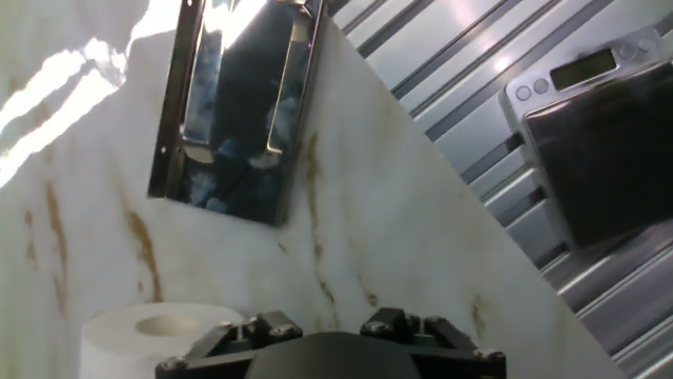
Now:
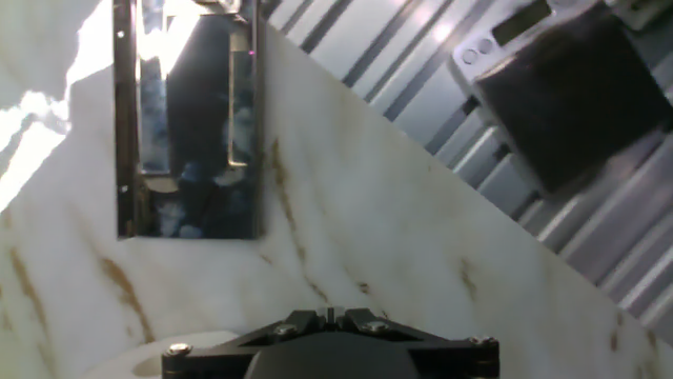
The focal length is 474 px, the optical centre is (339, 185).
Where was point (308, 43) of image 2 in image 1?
[366, 48]
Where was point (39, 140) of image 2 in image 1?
[94, 87]
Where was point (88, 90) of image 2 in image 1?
[149, 48]
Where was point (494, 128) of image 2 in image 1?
[534, 170]
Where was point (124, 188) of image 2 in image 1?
[163, 150]
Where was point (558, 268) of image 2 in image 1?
[573, 328]
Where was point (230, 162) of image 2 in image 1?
[268, 147]
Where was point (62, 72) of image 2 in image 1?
[128, 26]
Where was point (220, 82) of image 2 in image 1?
[274, 68]
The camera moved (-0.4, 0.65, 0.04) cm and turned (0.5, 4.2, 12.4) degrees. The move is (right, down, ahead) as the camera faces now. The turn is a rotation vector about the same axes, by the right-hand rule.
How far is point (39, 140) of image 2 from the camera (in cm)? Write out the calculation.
In image 1: (94, 87)
Lens distortion: small
Corrected for the turn = (94, 87) rotated by (-0.5, -4.2, -12.4) degrees = (33, 148)
Disparity in y = 148 − 140 = 8 px, too small to triangulate
Estimated depth ≈ 36.0 cm
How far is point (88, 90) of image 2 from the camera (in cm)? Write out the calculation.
In image 1: (149, 48)
Lens distortion: small
Corrected for the turn = (149, 48) rotated by (-0.5, -4.2, -12.4) degrees = (82, 97)
Disparity in y = 97 − 90 = 7 px, too small to triangulate
Estimated depth ≈ 35.6 cm
